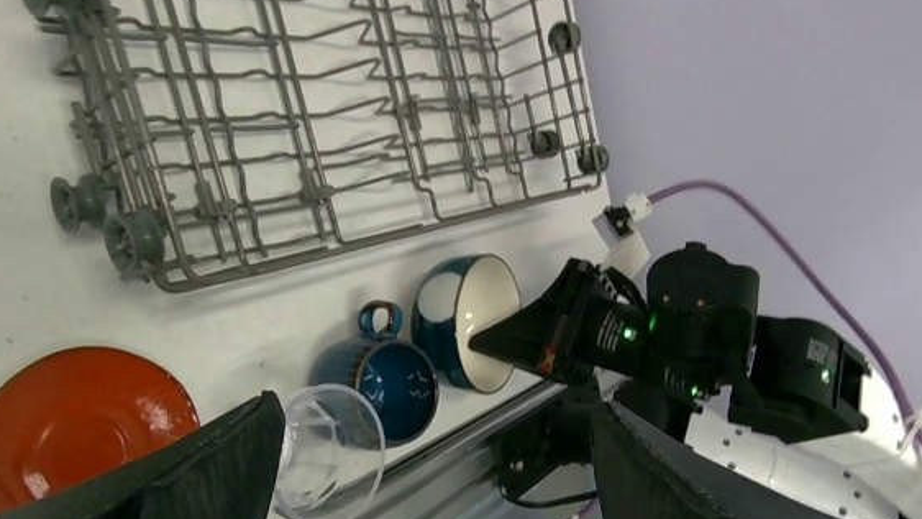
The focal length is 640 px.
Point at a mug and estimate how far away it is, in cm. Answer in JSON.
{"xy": [387, 370], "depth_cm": 47.6}
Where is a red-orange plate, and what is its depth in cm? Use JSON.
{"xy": [81, 413], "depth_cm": 34.8}
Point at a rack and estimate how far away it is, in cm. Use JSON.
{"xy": [304, 99], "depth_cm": 47.8}
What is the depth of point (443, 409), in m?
0.579
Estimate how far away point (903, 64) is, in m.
0.645
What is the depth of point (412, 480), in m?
0.544
